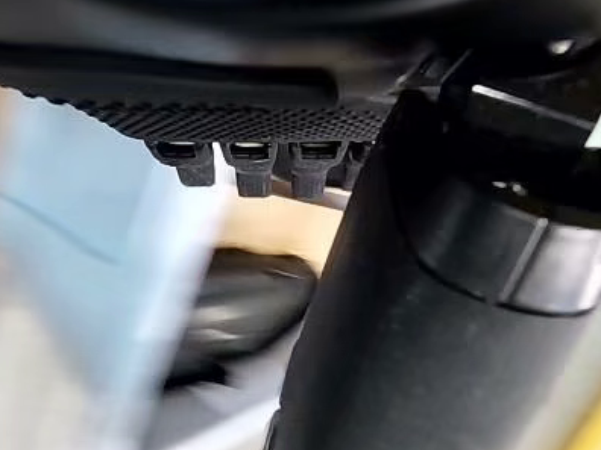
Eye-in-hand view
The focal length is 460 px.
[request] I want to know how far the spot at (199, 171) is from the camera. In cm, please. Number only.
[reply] 14.7
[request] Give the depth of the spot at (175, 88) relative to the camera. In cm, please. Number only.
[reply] 6.2
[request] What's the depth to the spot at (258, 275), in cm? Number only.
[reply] 41.1
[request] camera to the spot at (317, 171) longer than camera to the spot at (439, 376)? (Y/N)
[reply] Y
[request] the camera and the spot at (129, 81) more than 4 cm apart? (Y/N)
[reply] Y
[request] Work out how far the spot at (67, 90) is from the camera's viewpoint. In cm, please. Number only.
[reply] 6.4
